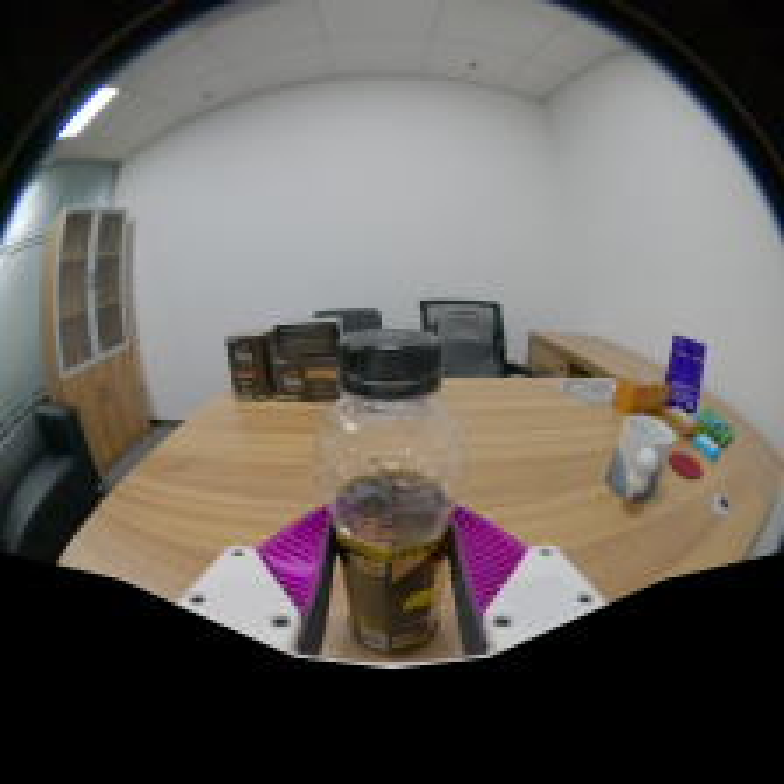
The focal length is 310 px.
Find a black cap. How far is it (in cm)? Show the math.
Pixel: (372, 362)
Edges: (341, 364), (439, 364)
Apparent span = 439 − 341 = 98 px
Physical span ≈ 3.2 cm
Depth = focal length × physical span / apparent span = 310 × 3.2 / 98 = 10.1 cm
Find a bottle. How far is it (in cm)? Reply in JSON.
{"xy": [390, 453], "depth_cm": 9.6}
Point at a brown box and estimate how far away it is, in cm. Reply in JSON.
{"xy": [250, 351], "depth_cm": 60.6}
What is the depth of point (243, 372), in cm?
62.3
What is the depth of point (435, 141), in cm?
140.0
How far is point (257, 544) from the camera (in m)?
0.273
